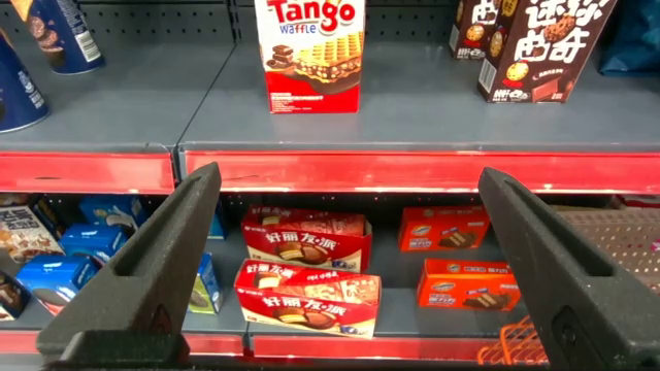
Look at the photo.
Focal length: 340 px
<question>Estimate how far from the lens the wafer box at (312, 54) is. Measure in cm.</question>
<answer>32.2 cm</answer>
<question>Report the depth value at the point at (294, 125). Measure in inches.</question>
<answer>13.6 in</answer>
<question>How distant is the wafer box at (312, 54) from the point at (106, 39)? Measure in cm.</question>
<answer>41.1 cm</answer>
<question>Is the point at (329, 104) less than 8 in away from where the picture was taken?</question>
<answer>no</answer>
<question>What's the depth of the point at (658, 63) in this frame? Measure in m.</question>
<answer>0.412 m</answer>
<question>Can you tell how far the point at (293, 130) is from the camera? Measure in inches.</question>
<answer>13.3 in</answer>
